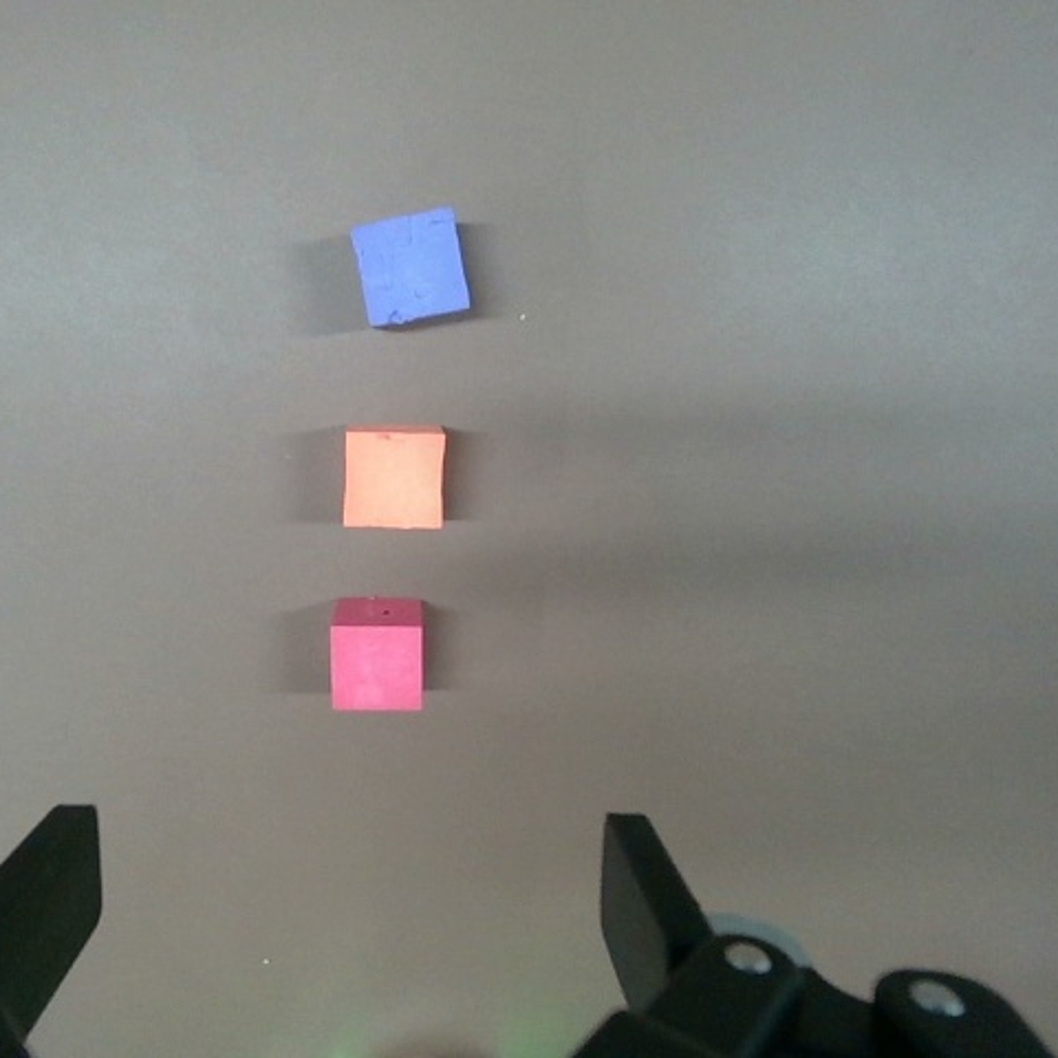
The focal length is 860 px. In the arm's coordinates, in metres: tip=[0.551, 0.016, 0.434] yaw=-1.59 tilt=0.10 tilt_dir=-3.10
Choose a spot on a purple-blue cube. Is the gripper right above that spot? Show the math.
Purple-blue cube: pixel (411, 254)
Spot straight below the gripper: (386, 525)
Offset right in the image ~ 0.018 m
Offset up in the image ~ 0.164 m
Image right, in the arm's axes = (cos(yaw), sin(yaw)) = (cos(-1.59), sin(-1.59)) = (-0.019, -1.000)
Image up, in the arm's axes = (-sin(yaw), cos(yaw)) = (1.000, -0.019)
Move = offset right * image right + offset up * image up = 0.018 * (-0.019, -1.000) + 0.164 * (1.000, -0.019) = (0.164, -0.021) m
New position = tip + move = (0.551, 0.016) + (0.164, -0.021) = (0.715, -0.005) m
Length of the move = sqrt(0.164**2 + (-0.021)**2) = 0.165 m
Lined up (within 0.02 m)? 0.165 >= 0.02, so no
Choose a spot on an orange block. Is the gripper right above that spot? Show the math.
Orange block: pixel (391, 461)
Spot straight below the gripper: (386, 525)
Offset right in the image ~ 0.003 m
Offset up in the image ~ 0.041 m
Image right, in the arm's axes = (cos(yaw), sin(yaw)) = (cos(-1.59), sin(-1.59)) = (-0.019, -1.000)
Image up, in the arm's axes = (-sin(yaw), cos(yaw)) = (1.000, -0.019)
Move = offset right * image right + offset up * image up = 0.003 * (-0.019, -1.000) + 0.041 * (1.000, -0.019) = (0.041, -0.004) m
New position = tip + move = (0.551, 0.016) + (0.041, -0.004) = (0.592, 0.012) m
Length of the move = sqrt(0.041**2 + (-0.004)**2) = 0.041 m
Lined up (within 0.02 m)? 0.041 >= 0.02, so no
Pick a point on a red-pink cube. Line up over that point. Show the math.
Red-pink cube: pixel (378, 633)
Spot straight below the gripper: (386, 525)
Offset right in the image ~ -0.008 m
Offset up in the image ~ -0.072 m
Image right, in the arm's axes = (cos(yaw), sin(yaw)) = (cos(-1.59), sin(-1.59)) = (-0.019, -1.000)
Image up, in the arm's axes = (-sin(yaw), cos(yaw)) = (1.000, -0.019)
Move = offset right * image right + offset up * image up = -0.008 * (-0.019, -1.000) + (-0.072) * (1.000, -0.019) = (-0.072, 0.009) m
New position = tip + move = (0.551, 0.016) + (-0.072, 0.009) = (0.479, 0.025) m
Length of the move = sqrt((-0.072)**2 + 0.009**2) = 0.073 m
Lined up to begin with (within 0.02 m)? 0.073 >= 0.02, so no
